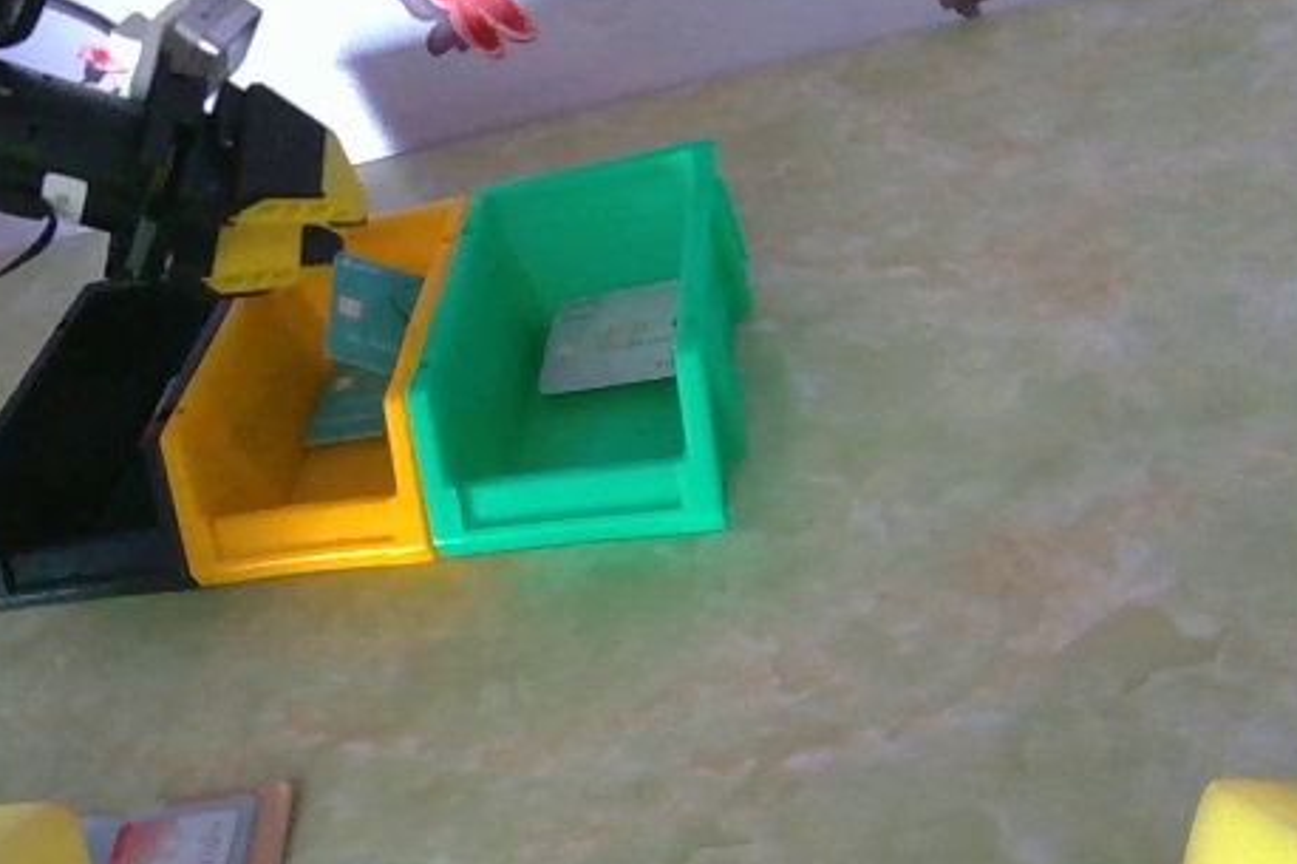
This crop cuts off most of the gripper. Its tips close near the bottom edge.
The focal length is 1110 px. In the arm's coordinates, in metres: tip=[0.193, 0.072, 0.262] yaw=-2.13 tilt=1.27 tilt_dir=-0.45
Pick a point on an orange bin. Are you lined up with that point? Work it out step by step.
Orange bin: pixel (247, 525)
Spot straight below the gripper: below the picture
Error right in the picture ≈ -0.243 m
Error up in the picture ≈ 0.271 m
Picture right, in the arm's axes = (cos(yaw), sin(yaw)) = (cos(-2.13), sin(-2.13)) = (-0.531, -0.848)
Picture up, in the arm's axes = (-sin(yaw), cos(yaw)) = (0.848, -0.531)
Move = error right × picture right + error up × picture up = -0.243 × (-0.531, -0.848) + 0.271 × (0.848, -0.531) = (0.359, 0.062) m
Goal = tip + move = (0.193, 0.072) + (0.359, 0.062) = (0.552, 0.134) m
Distance to move = √(0.359² + 0.062²) = 0.364 m
Lined up (within 0.02 m)? 0.364 ≥ 0.02, so no
